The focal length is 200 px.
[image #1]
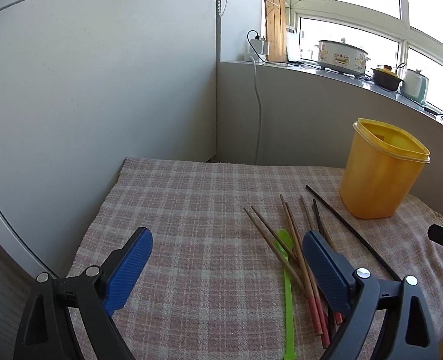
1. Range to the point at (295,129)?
Estimated at 0.490 m.
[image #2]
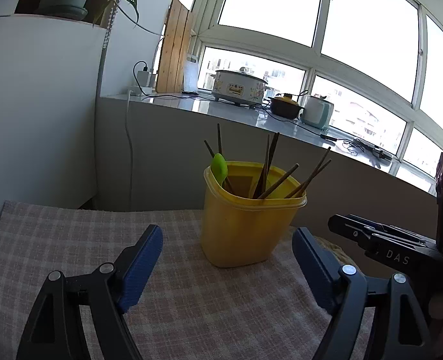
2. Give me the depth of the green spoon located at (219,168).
Around 0.280 m.
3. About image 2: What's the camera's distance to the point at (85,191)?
The camera is 0.506 m from the point at (85,191).
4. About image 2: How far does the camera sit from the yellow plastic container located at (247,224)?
Depth: 0.239 m.
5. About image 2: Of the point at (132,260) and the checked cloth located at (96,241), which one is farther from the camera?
It's the checked cloth located at (96,241).
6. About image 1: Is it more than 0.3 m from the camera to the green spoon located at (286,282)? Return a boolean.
false
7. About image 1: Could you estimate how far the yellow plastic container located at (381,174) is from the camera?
I'd say 0.228 m.
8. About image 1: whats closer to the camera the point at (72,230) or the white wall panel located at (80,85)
That would be the white wall panel located at (80,85).
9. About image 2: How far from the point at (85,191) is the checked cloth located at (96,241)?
roughly 0.326 m
